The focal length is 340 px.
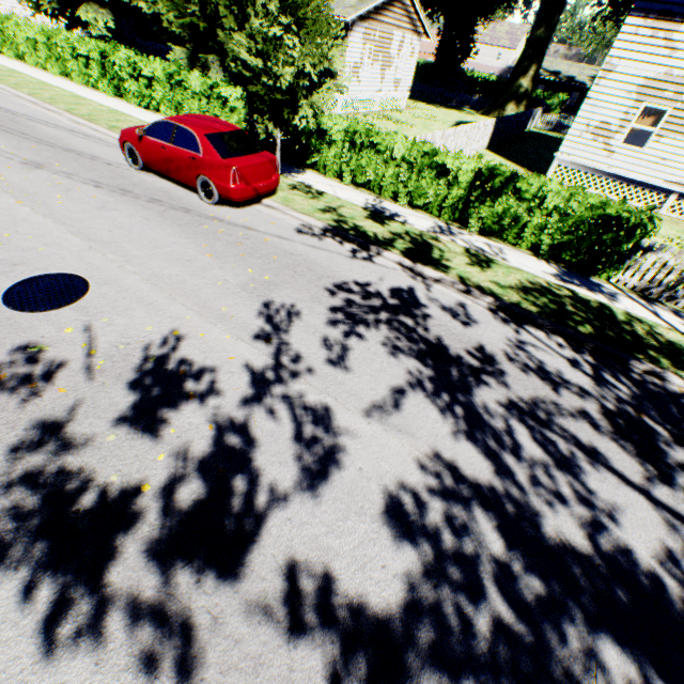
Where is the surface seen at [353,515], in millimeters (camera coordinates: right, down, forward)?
(121, 1874, 3689)

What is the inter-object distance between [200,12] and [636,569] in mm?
26813

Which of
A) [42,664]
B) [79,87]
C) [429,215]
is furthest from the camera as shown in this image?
[79,87]

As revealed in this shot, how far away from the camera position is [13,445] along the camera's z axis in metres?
3.70

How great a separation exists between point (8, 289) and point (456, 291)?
26.9 ft

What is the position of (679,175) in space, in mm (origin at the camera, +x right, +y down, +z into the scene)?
(14211, -7004, 14414)

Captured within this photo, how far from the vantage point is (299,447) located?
165 inches

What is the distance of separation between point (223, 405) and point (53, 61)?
23.4 m

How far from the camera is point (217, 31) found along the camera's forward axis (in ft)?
63.1

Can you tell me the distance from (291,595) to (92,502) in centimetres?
216

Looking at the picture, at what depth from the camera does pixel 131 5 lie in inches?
882

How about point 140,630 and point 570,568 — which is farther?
point 570,568

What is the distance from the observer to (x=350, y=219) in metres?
9.39

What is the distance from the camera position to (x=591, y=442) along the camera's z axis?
496cm

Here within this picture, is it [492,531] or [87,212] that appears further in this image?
[87,212]

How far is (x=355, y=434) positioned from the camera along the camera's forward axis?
4.45 meters

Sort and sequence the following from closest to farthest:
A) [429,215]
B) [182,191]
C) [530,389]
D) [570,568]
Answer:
[570,568]
[530,389]
[182,191]
[429,215]

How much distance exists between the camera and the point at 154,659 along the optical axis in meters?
2.66

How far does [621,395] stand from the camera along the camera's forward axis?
5.84 meters

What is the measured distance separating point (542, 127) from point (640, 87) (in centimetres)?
2289

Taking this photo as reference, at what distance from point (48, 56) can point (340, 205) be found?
1894 cm

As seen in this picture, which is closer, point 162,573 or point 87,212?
point 162,573

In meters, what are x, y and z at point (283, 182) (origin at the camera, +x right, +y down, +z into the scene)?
(-1.84, -5.04, 10.79)
